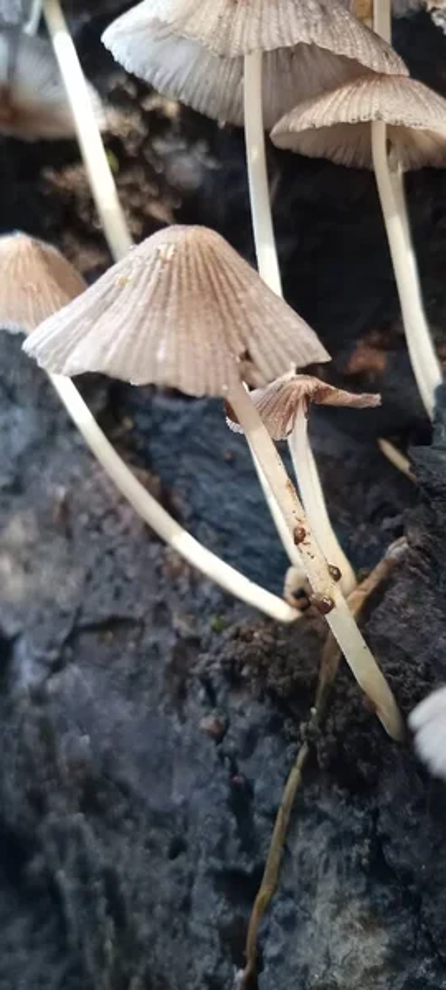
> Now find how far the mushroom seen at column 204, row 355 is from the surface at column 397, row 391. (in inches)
approximately 1.9 inches
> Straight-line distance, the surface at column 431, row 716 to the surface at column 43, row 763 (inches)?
approximately 2.1 inches
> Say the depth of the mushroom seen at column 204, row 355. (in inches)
approximately 3.9 inches
